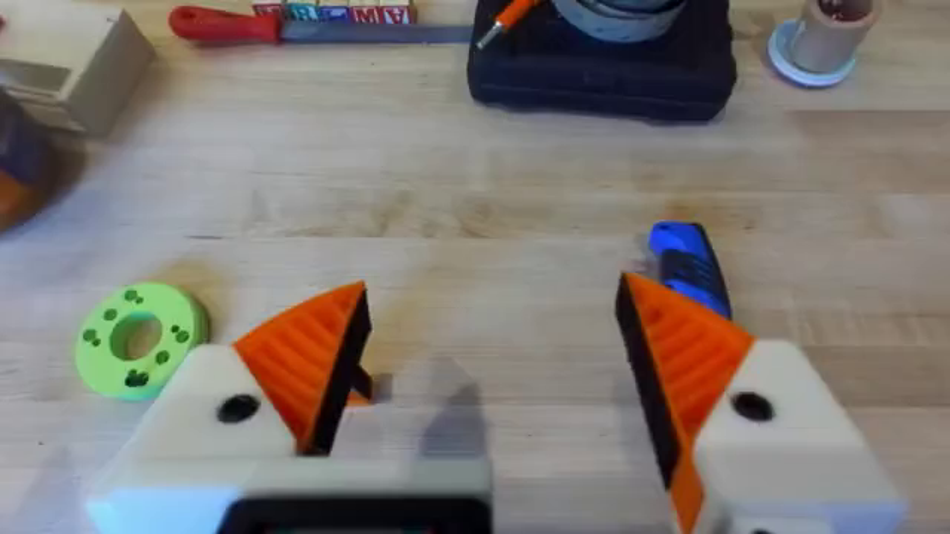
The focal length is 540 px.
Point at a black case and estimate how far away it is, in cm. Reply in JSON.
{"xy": [603, 54], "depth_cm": 46.1}
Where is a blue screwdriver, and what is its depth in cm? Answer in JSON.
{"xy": [683, 267], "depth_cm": 40.7}
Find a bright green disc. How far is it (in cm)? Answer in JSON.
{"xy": [134, 340], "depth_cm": 41.5}
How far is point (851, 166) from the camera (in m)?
0.49
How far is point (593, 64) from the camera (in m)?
0.46
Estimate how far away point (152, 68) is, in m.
0.54
